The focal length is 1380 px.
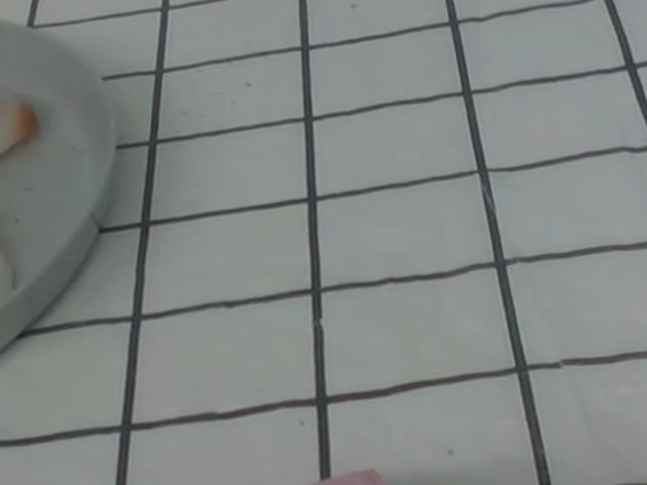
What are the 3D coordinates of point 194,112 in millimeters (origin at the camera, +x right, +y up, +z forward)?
(-40, 40, 429)

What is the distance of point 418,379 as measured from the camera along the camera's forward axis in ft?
1.067

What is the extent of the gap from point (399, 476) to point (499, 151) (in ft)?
0.388

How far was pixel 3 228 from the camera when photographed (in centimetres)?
39.4

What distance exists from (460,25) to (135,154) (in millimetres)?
110

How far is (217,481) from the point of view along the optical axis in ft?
1.018

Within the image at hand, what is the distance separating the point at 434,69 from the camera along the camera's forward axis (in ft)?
1.390

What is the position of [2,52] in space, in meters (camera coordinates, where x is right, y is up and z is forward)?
(-0.103, 0.061, 0.451)

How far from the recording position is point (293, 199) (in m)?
0.387

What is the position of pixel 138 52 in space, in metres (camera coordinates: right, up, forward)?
(-0.061, 0.062, 0.461)

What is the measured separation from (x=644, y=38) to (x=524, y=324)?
124mm

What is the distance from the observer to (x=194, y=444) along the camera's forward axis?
320 mm

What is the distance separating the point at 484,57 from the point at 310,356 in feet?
0.433

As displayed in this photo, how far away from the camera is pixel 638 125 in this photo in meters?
0.385

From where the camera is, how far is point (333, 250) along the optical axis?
367mm

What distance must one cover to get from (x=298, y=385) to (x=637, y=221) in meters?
0.098

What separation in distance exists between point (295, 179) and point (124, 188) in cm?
5.1

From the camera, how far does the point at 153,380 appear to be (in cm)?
33.9
